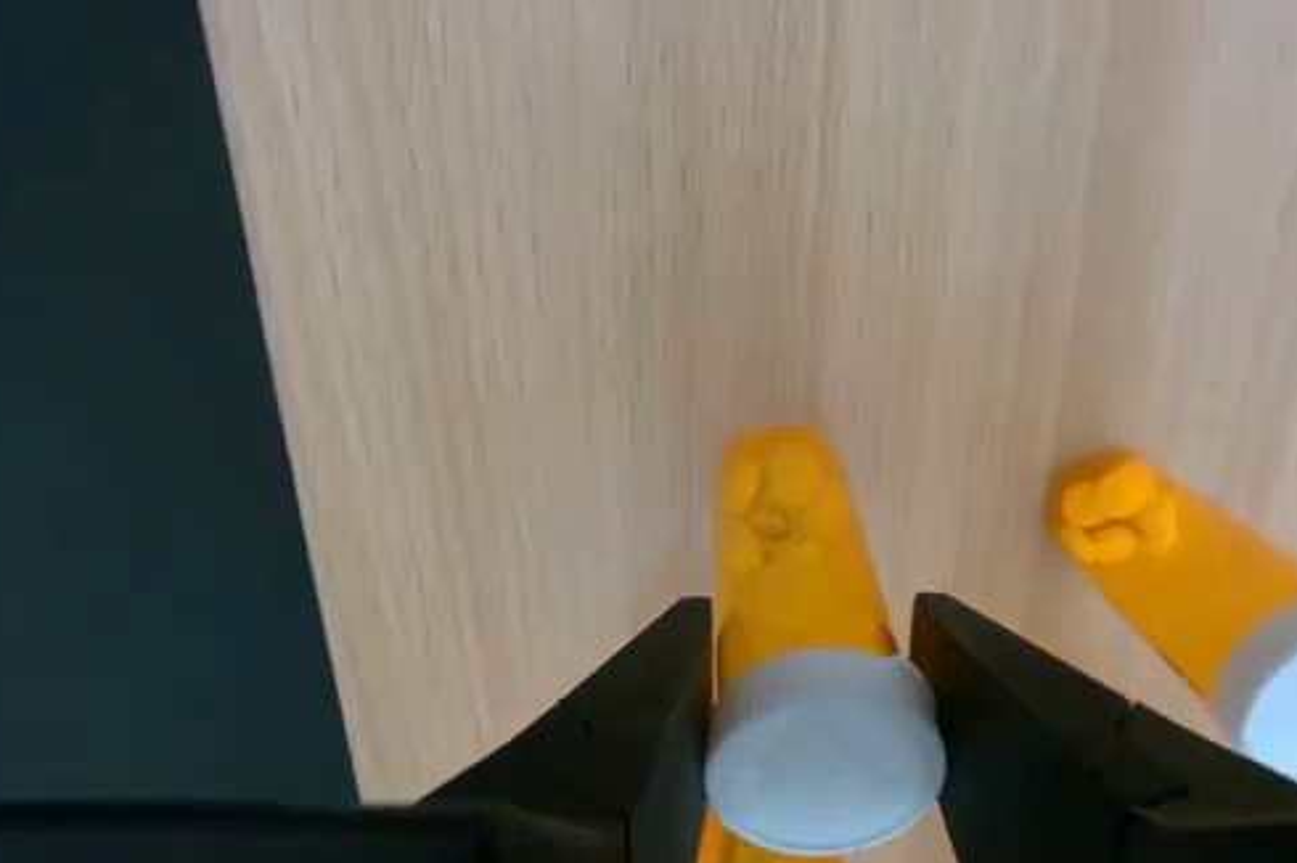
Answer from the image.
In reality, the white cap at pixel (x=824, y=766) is 0.024 m wide.
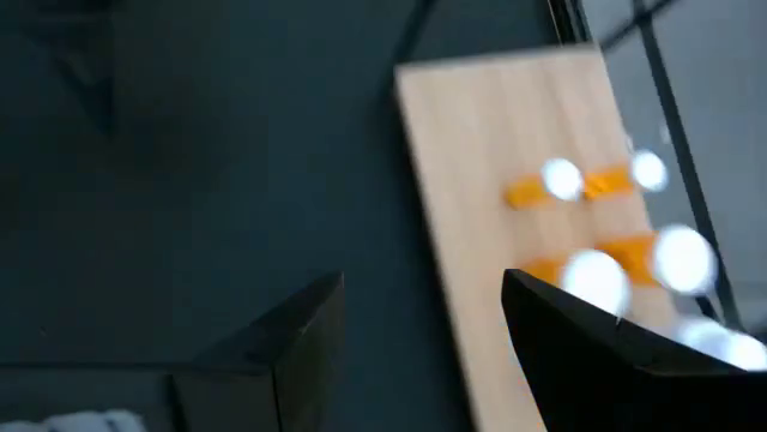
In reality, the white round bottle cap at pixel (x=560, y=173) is 0.028 m wide.
